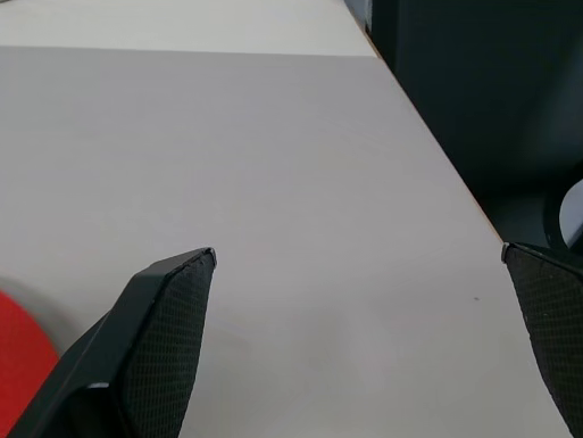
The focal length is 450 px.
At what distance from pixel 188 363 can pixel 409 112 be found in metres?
0.366

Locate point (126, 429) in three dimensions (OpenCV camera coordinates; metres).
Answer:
(-0.023, 0.030, 0.063)

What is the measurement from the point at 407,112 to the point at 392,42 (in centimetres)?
20.1

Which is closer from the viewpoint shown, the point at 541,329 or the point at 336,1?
the point at 541,329

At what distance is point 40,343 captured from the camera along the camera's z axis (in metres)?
0.204

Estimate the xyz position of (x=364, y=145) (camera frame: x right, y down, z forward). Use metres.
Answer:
(0.058, -0.058, 0.352)

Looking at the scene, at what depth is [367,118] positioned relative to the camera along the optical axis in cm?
38.6

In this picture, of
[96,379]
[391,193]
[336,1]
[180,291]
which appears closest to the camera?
[96,379]

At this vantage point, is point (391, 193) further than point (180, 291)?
Yes

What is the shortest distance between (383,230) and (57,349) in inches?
7.39

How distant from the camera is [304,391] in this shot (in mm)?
188

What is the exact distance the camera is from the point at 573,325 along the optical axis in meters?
0.075

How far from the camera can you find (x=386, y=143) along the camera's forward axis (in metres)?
0.357

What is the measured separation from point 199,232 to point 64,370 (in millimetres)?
206

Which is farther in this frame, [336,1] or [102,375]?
[336,1]

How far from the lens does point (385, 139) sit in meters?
0.363

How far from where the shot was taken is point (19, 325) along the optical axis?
0.686 ft

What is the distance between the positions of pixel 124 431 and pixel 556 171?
0.857m

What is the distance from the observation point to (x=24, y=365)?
196 mm

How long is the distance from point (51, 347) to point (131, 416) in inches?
6.52

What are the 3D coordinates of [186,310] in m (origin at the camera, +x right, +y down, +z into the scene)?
(-0.019, 0.017, 0.085)

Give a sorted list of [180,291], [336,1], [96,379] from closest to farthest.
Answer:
[96,379] → [180,291] → [336,1]

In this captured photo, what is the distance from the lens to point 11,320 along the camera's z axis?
211mm
